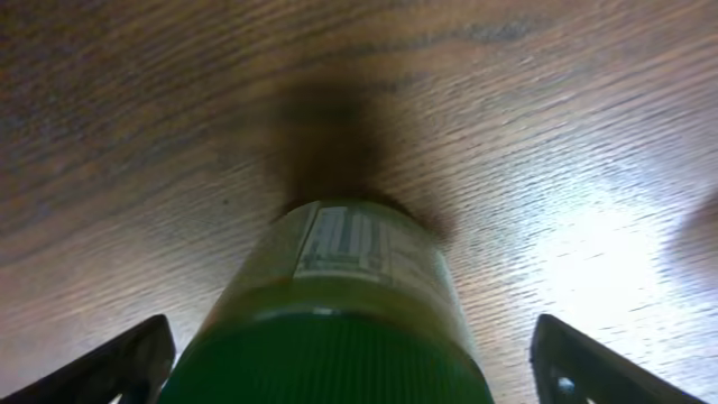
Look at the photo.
Depth of the surface at (193, 273) from the viewer?
a: 67 millimetres
b: 261 millimetres
c: 132 millimetres
Answer:
c
Find the depth of the surface at (97, 82).
a: 205 millimetres
b: 60 millimetres
c: 111 millimetres
Answer:
c
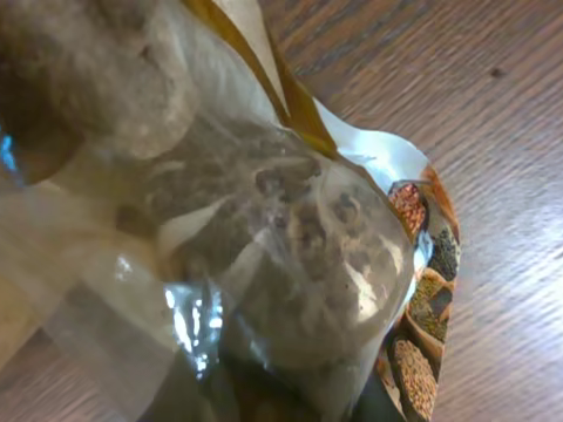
Depth of the surface at (393, 178) from the viewer?
a: 100 millimetres
b: 207 millimetres
Answer:
a
Find the depth of the surface at (14, 58).
a: 51 millimetres
b: 201 millimetres
c: 400 millimetres
d: 101 millimetres
Answer:
d
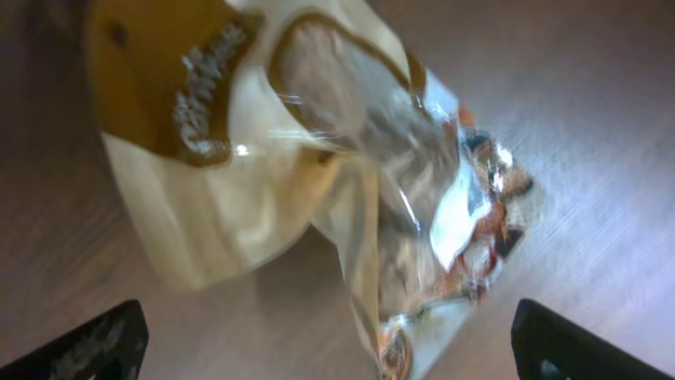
Depth of the surface at (9, 76) from the viewer?
a: 154 millimetres
b: 87 millimetres
c: 49 millimetres
Answer:
a
Find the depth of the surface at (284, 354).
a: 418 millimetres
b: 55 millimetres
c: 109 millimetres
d: 213 millimetres
Answer:
d
